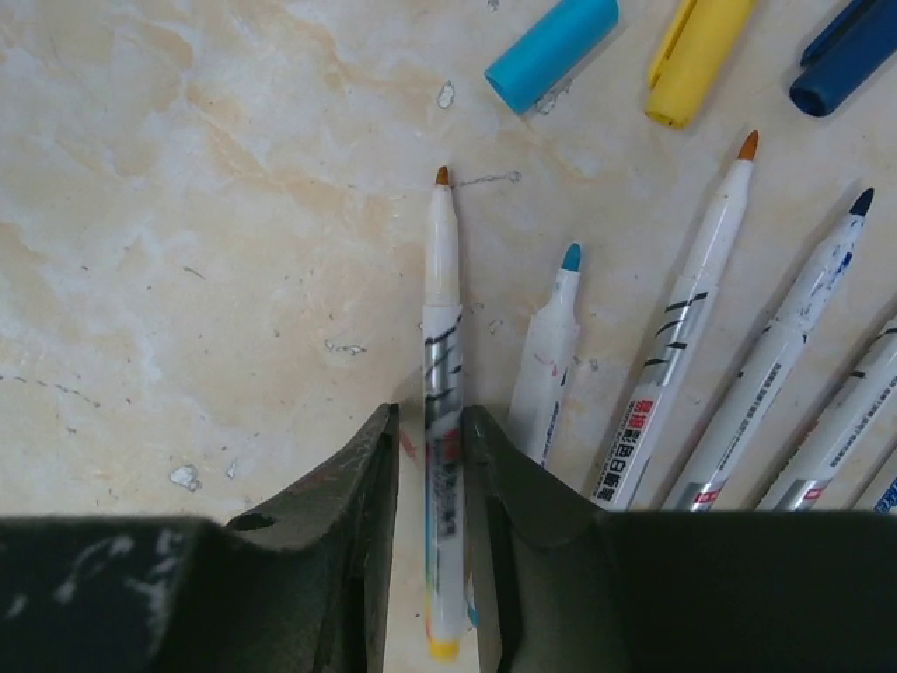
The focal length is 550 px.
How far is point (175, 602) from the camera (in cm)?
3.2
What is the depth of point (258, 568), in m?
0.043
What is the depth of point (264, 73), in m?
0.134
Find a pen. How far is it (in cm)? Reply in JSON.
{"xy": [777, 351], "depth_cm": 13.4}
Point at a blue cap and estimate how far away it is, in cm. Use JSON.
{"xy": [858, 41], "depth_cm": 11.6}
